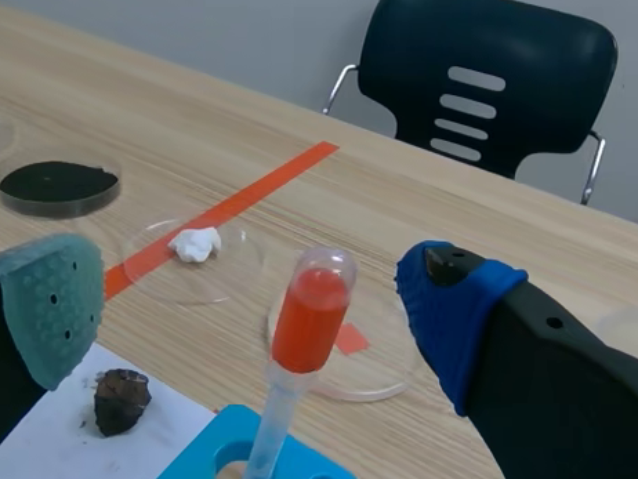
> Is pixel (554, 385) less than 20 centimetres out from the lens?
Yes
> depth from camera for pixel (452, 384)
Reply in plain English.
It's about 10.8 centimetres away.
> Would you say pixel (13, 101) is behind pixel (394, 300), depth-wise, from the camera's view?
Yes
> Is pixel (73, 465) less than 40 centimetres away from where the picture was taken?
Yes
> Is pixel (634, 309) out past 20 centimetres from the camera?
Yes
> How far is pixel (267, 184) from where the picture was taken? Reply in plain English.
Estimated at 45.1 centimetres.
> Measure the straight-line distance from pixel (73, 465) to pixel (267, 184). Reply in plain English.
Looks like 27.5 centimetres.
